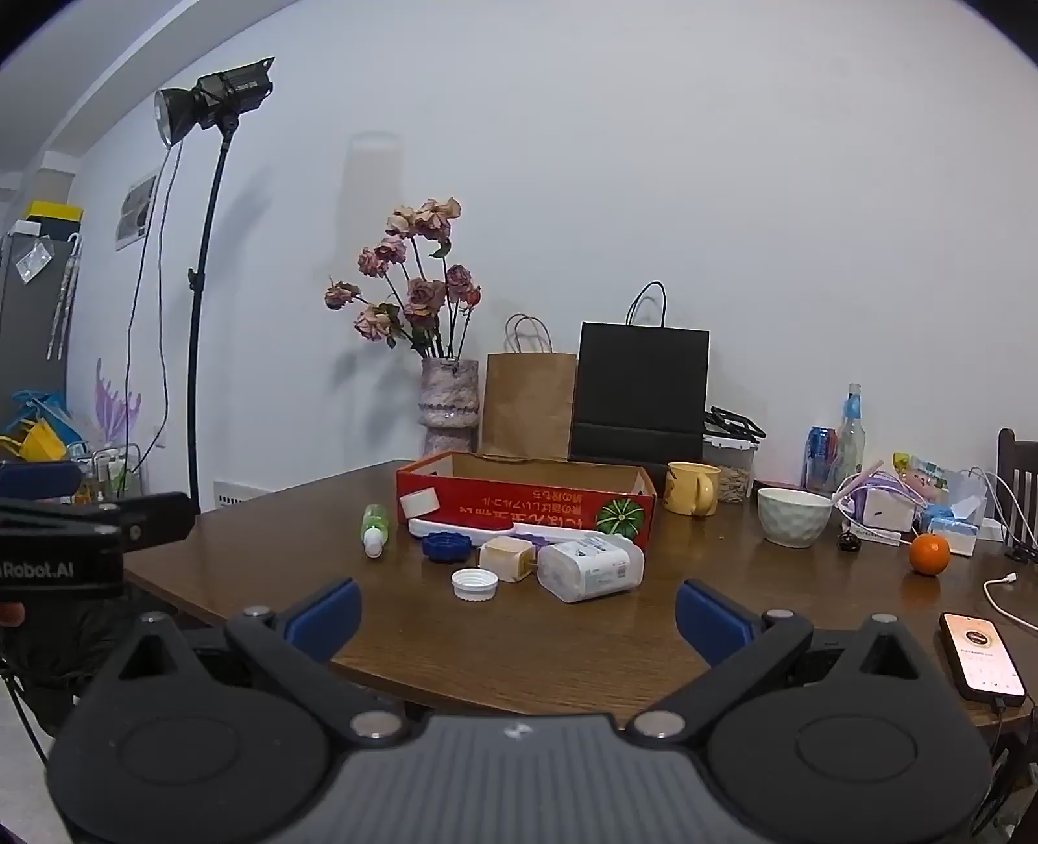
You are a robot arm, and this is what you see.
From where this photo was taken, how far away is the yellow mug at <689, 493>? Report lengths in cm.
76.6 cm.
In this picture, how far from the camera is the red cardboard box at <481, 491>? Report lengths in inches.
23.6 in.
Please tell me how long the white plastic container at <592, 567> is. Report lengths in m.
0.103 m.
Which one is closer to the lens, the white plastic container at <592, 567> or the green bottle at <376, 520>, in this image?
The white plastic container.
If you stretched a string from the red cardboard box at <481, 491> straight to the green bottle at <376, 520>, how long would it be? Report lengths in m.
0.134 m.
